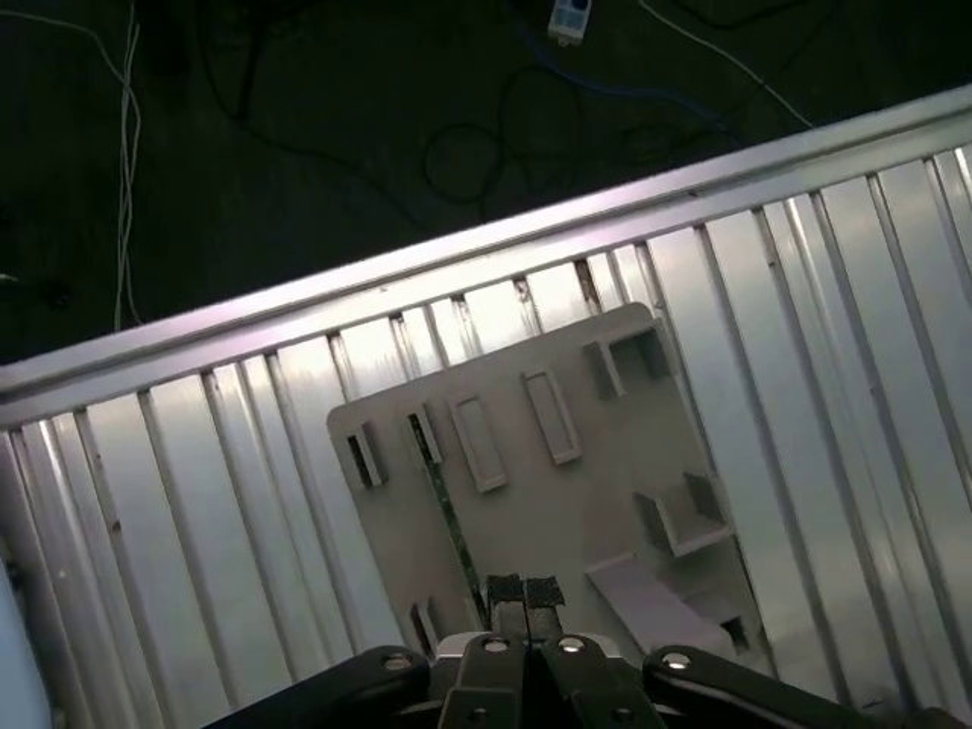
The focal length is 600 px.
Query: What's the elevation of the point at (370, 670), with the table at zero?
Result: 261 mm
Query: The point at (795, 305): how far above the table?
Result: 0 mm
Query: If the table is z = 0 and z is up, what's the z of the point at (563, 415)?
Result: 20 mm
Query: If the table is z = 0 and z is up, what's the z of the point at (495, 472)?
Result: 17 mm
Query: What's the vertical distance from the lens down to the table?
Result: 370 mm
